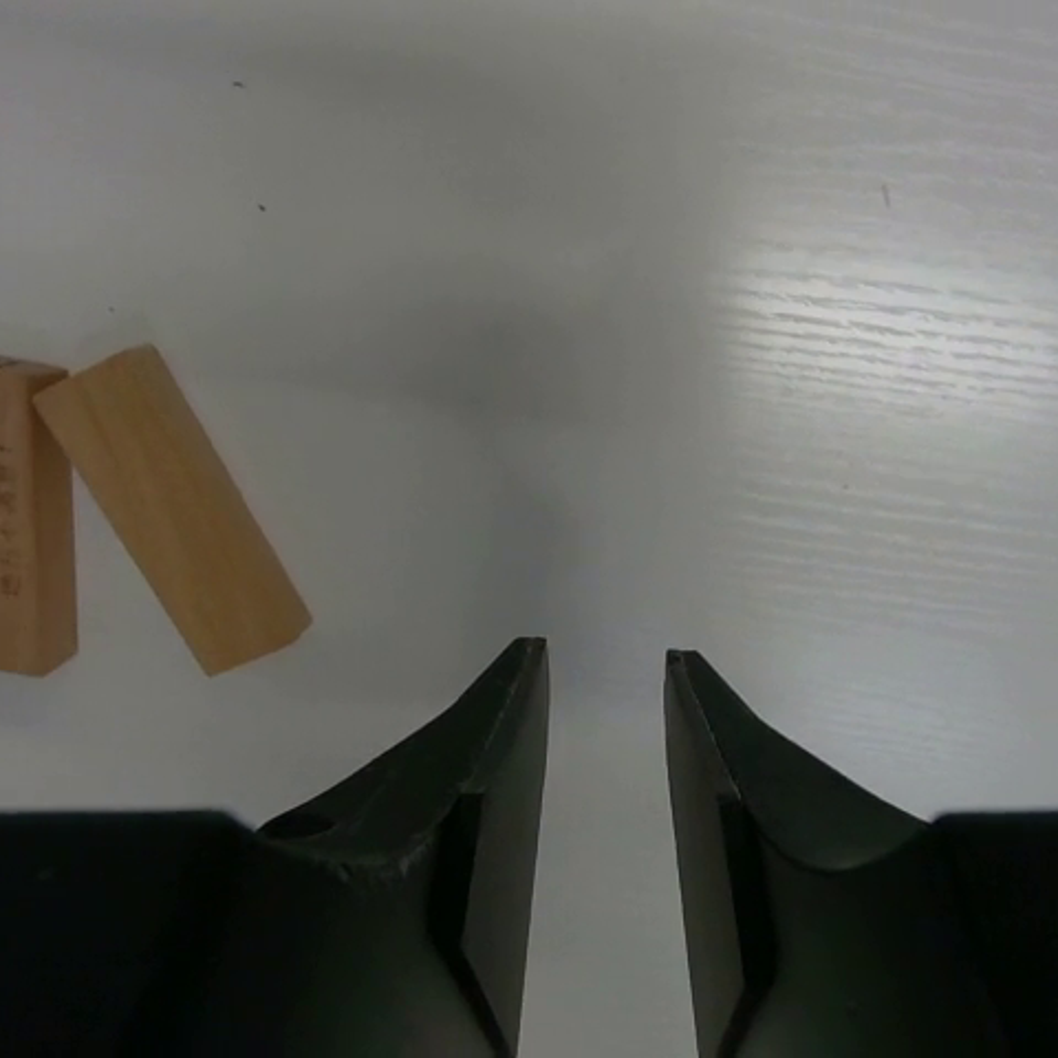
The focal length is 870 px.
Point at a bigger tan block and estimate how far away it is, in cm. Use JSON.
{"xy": [122, 419], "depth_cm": 19.0}
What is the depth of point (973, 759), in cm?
21.8
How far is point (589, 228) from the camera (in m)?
0.18
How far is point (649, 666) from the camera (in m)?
0.21
